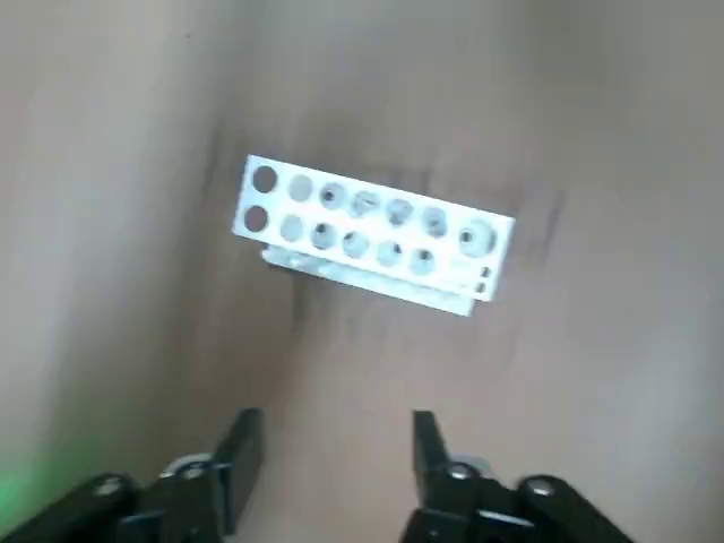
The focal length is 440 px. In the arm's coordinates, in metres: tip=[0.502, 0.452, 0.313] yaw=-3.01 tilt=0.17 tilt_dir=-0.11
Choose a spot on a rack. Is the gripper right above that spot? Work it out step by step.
Rack: pixel (373, 232)
Going straight down, the gripper lands at: (404, 304)
Gap right in the image ≈ -0.019 m
Gap up in the image ≈ 0.072 m
Image right, in the arm's axes = (cos(yaw), sin(yaw)) = (cos(-3.01), sin(-3.01)) = (-0.991, -0.131)
Image up, in the arm's axes = (-sin(yaw), cos(yaw)) = (0.131, -0.991)
Move = gap right * image right + gap up * image up = -0.019 * (-0.991, -0.131) + 0.072 * (0.131, -0.991) = (0.028, -0.069) m
New position = tip + move = (0.502, 0.452) + (0.028, -0.069) = (0.530, 0.383) m
Length of the move = sqrt(0.028^2 + (-0.069)^2) = 0.074 m
Lined up (within 0.02 m)? 0.074 >= 0.02, so no
